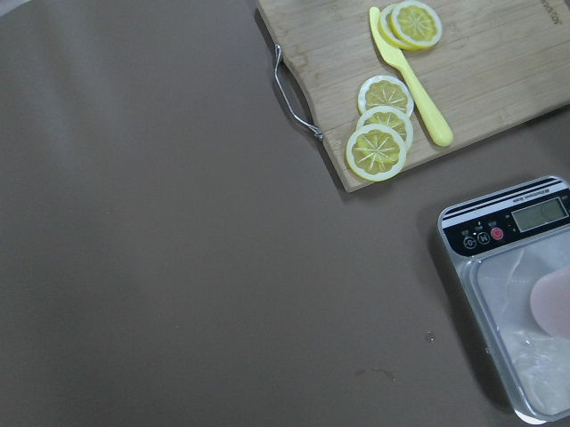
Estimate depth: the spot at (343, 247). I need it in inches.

Around 16.0 inches

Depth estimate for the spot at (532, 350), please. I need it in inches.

Around 14.1 inches

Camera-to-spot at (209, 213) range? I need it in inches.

Around 16.1 inches

